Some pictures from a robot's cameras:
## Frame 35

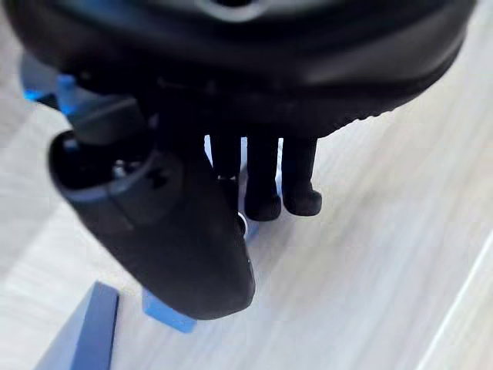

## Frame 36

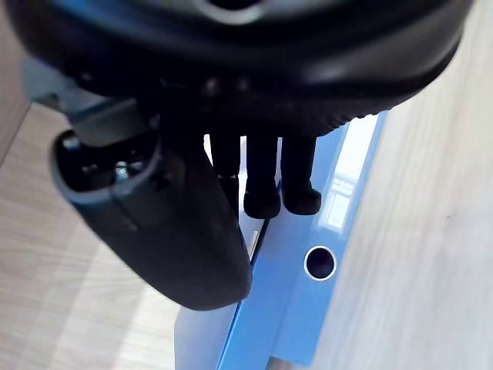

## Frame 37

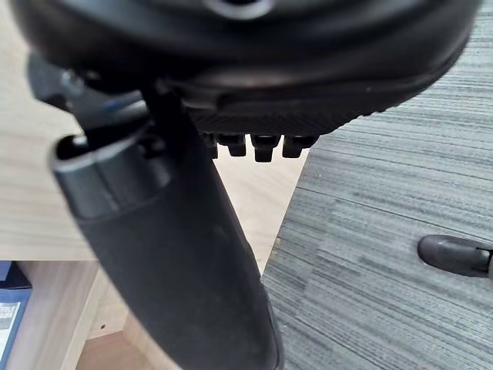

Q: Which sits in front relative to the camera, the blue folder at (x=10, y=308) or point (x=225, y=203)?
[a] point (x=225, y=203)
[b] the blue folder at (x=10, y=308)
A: a
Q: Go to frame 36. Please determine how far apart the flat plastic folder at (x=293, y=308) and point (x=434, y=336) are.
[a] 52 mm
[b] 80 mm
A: b
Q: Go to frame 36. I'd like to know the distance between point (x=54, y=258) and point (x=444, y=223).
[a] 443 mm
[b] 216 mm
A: a
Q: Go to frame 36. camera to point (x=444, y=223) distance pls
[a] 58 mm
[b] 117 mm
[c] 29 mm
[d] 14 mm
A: b
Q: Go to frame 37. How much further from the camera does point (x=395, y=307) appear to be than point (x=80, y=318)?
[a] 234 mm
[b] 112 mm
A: a
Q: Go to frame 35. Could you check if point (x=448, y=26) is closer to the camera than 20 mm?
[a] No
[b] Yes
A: a
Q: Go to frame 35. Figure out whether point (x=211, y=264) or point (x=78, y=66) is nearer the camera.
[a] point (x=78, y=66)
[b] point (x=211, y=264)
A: a
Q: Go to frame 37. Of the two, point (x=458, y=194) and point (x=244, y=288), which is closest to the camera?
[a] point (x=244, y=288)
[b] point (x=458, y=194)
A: a
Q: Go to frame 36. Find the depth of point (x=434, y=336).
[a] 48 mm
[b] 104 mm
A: b
